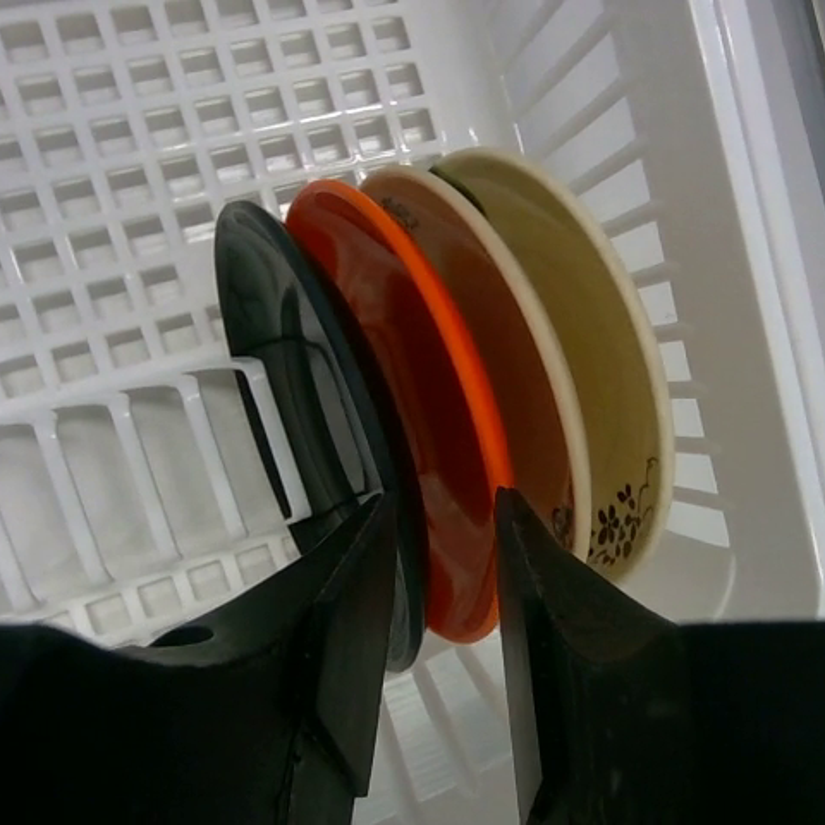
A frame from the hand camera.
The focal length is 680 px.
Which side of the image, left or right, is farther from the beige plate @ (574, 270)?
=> Left.
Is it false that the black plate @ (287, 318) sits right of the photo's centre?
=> Yes.
